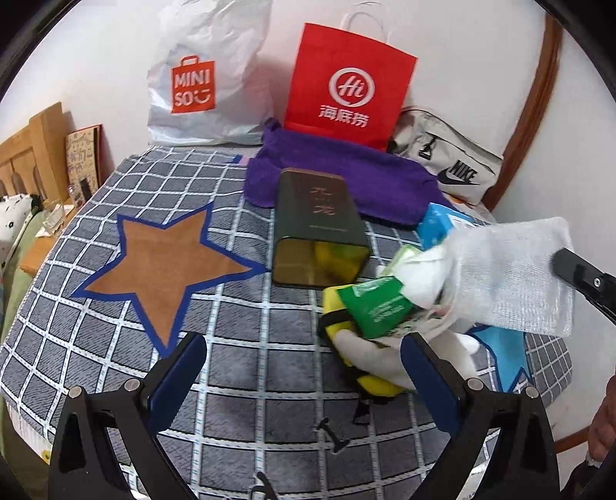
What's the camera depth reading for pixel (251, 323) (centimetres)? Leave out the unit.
18.6
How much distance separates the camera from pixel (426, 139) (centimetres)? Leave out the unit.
42.6
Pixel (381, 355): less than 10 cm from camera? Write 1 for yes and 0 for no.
0
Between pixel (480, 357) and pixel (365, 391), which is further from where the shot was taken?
pixel (480, 357)
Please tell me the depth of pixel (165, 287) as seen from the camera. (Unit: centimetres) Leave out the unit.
18.6
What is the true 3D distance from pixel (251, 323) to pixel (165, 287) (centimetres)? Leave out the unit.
8.7
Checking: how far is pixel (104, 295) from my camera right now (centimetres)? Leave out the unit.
15.9
